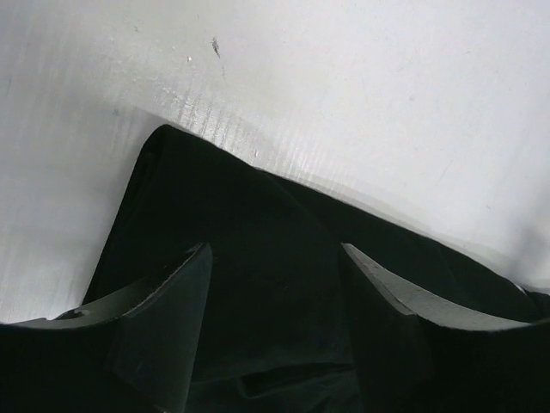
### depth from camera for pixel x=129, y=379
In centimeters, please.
Depth: 7.0 cm.

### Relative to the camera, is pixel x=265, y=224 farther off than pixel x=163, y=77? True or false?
true

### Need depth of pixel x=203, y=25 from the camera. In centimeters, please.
14.1 cm or so.

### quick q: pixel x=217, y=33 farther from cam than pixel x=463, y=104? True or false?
false

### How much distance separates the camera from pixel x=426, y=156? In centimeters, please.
It's 24.5 cm away.

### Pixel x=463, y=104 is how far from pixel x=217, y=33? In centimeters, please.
Around 19.2 cm, point to point.

